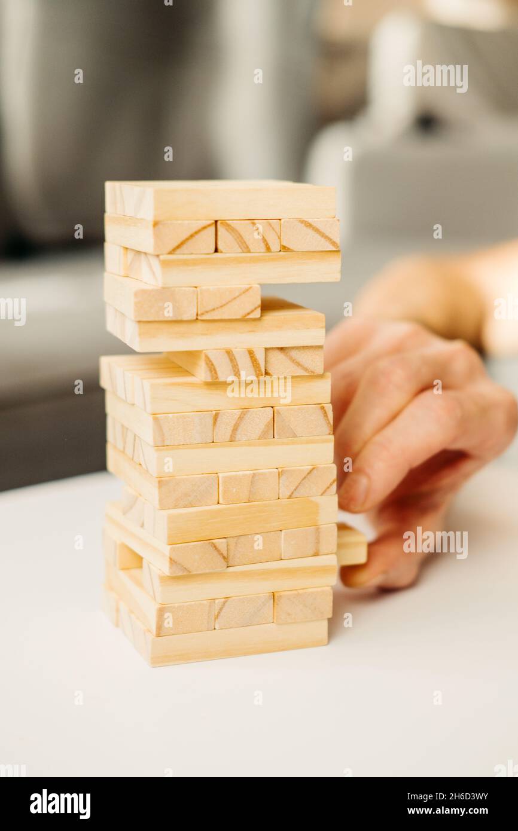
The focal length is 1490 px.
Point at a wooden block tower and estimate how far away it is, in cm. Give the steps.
Position in the image: (221, 421)
Opposite edges: (213, 181), (224, 656)
Size in pixels = sqrt((224 - 213)^2 + (656 - 181)^2) = 475 px
Physical size: about 18.2 cm
Distance = focal length * physical size / size in pixels = 1490 * 18.2 / 475 = 57.1 cm
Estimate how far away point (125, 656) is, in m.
0.580
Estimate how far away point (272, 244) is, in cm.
55.8
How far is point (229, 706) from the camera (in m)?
0.538
